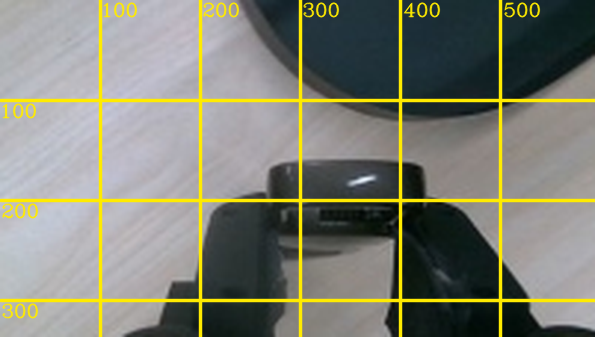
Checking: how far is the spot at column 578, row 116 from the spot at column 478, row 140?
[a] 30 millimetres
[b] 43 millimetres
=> [b]
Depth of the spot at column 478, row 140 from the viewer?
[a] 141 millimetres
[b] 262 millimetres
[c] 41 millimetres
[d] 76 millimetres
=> [b]
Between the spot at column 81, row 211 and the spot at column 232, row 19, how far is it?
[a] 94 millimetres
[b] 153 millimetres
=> [a]
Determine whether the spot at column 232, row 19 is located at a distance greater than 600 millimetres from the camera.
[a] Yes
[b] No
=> [b]
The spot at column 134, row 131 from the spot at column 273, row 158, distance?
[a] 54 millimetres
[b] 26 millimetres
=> [a]
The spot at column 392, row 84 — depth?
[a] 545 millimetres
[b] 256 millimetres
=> [b]
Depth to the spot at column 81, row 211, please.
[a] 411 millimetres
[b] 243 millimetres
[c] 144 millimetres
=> [b]
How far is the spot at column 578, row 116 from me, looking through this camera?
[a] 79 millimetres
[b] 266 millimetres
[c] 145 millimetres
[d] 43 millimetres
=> [b]
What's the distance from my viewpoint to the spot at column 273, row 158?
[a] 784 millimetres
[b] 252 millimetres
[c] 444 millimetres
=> [b]
